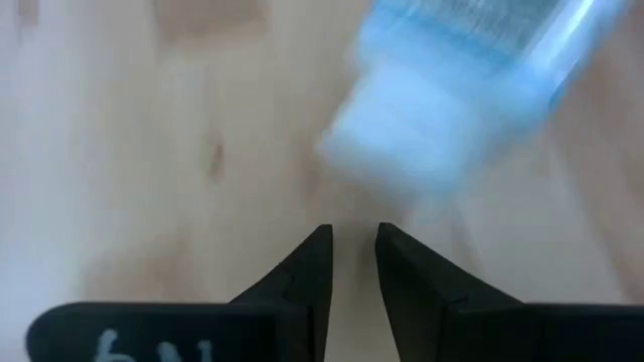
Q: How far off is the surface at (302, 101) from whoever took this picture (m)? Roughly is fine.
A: 0.11 meters.
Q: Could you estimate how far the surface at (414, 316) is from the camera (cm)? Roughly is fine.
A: 7 centimeters.
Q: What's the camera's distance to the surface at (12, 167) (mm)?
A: 108 millimeters.
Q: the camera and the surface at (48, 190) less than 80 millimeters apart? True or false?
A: False.
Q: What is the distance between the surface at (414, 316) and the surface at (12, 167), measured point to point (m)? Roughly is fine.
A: 0.13 meters.
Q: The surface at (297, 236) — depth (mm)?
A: 105 millimeters.
